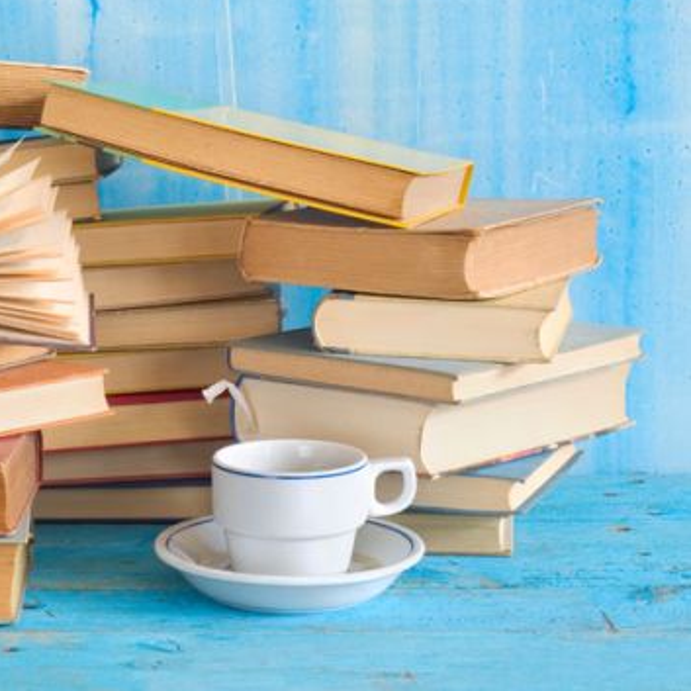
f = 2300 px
From where this photo was taken, how far away is the white coffee cup at (300, 504)?
roughly 1.15 m

in the picture how much farther away the spot at pixel (163, 44) is than the yellow book at (263, 153)
roughly 0.21 m

What's the depth of the spot at pixel (106, 457) in this frame?
roughly 1.33 m

When you look at this photo, can you tell me which of the two, the spot at pixel (171, 506) or the white saucer, is positioned farther away from the camera that took it?
the spot at pixel (171, 506)

So how far away from us is the spot at pixel (151, 464) in this picture?
roughly 1.34 m

Please give distance of the yellow book at (263, 153) from the white saucer at (288, 590).
roughly 0.24 m

